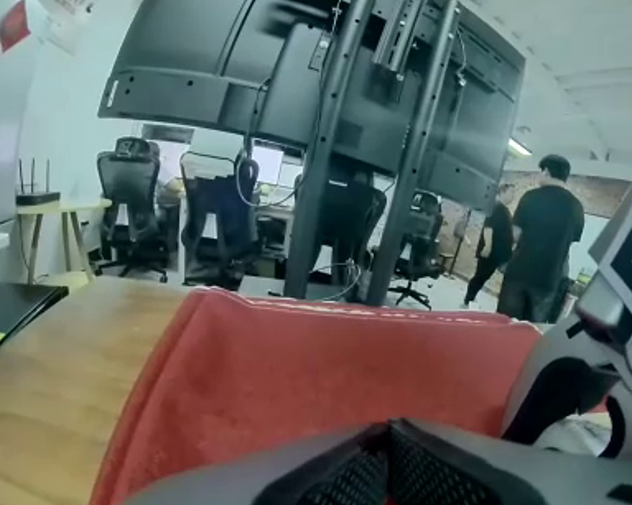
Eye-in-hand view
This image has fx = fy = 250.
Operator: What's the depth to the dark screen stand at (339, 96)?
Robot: 482 millimeters
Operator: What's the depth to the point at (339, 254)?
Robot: 1474 millimeters
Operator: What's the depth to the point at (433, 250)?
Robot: 2394 millimeters
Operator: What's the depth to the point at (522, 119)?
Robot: 2756 millimeters
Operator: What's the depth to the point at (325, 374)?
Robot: 214 millimeters
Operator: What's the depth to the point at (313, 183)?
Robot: 518 millimeters
